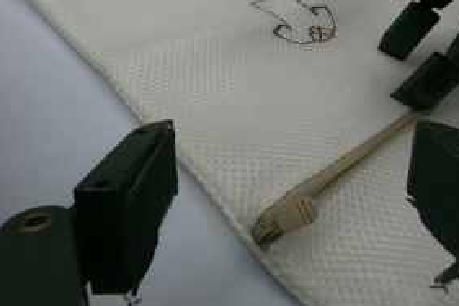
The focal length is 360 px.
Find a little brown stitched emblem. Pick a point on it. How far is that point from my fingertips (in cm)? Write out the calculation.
Where the fingertips would meet: at (296, 141), depth ~ 11.4 cm
Little brown stitched emblem: at (296, 20), depth ~ 28.2 cm
Forward = object depth - fingertip depth = 28.2 - 11.4 = 16.8 cm
Right of the fingertips ~ 1.4 cm
Down from the fingertips ~ -8.5 cm
Straight-line distance = sqrt(forward**2 + right**2 + down**2) = sqrt(16.8**2 + 1.4**2 + (-8.5)**2) = 18.9 cm
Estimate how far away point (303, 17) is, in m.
0.288
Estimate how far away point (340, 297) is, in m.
0.139
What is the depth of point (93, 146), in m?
0.171
